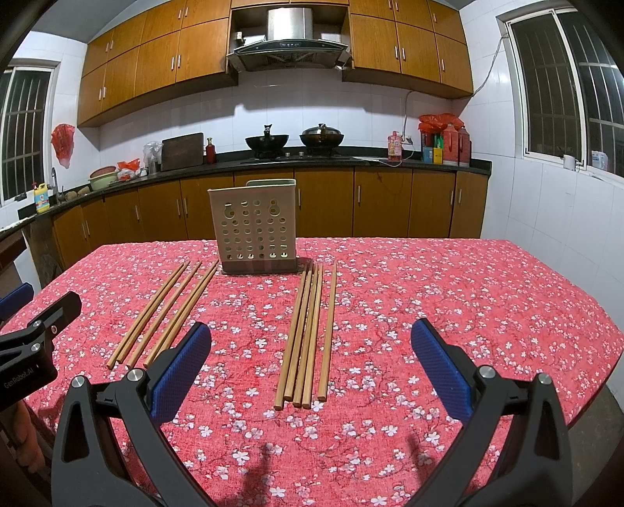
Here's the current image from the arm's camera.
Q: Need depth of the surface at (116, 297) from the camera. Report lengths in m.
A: Looks like 0.300m.
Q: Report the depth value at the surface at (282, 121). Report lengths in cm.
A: I'd say 178.5cm.
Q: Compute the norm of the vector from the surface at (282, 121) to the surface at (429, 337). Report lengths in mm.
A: 2057mm
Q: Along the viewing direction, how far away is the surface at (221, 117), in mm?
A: Roughly 1721mm.
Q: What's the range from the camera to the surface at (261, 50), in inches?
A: That's 47.0in.
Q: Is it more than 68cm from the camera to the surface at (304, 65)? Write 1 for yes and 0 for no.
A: 1
